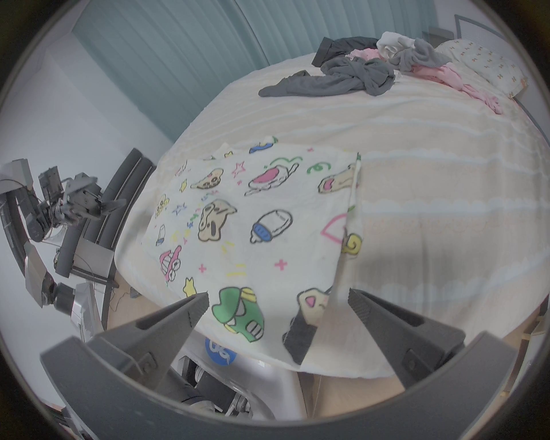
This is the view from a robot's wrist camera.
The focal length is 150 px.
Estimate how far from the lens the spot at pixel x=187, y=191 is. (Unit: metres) 0.196 metres from the camera.
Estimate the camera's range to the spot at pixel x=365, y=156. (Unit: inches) 6.0 inches.
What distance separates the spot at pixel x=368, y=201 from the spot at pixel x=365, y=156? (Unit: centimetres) Just about 6.5 centimetres.
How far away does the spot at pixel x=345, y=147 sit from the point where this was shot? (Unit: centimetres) 17.2 centimetres from the camera.
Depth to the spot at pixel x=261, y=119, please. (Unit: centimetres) Around 29.9 centimetres.
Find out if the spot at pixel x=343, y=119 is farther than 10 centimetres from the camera yep
